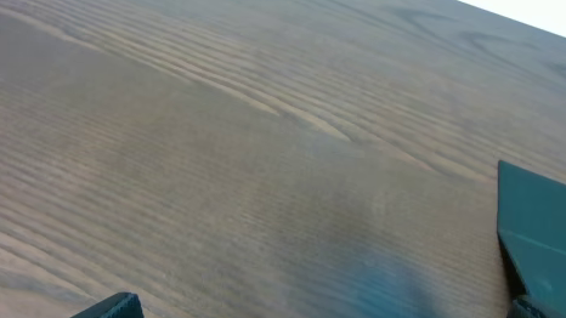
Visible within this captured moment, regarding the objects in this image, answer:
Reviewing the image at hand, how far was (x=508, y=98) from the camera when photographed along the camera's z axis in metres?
0.390

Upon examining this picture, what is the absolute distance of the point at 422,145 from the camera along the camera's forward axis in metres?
0.325

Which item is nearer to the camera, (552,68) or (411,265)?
(411,265)

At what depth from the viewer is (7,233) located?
0.232m

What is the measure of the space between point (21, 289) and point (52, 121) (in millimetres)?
125

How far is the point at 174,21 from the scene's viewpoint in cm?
39.8

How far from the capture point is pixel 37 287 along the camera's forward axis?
21.4cm

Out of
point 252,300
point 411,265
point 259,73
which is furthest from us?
point 259,73

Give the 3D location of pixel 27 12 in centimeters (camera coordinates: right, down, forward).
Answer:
(-22.4, -12.9, 37.5)

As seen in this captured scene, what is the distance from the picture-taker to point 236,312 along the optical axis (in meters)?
0.215

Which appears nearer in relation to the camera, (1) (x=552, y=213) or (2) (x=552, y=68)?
(1) (x=552, y=213)

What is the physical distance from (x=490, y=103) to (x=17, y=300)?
1.320ft

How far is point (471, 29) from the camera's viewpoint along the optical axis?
0.482 metres

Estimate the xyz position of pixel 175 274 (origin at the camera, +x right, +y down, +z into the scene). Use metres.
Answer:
(-0.060, 0.066, 0.226)

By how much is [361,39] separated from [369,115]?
126mm

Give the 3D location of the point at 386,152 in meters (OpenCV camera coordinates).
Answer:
(0.084, -0.005, 0.314)

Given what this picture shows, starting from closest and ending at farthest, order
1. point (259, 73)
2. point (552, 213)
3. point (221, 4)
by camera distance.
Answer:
1. point (552, 213)
2. point (259, 73)
3. point (221, 4)

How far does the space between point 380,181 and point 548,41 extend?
0.385 meters

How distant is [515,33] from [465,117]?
229 millimetres

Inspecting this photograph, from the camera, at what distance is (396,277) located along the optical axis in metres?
0.239

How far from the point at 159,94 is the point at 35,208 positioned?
0.123 m

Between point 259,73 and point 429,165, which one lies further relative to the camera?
point 259,73

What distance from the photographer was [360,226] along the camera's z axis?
262 millimetres
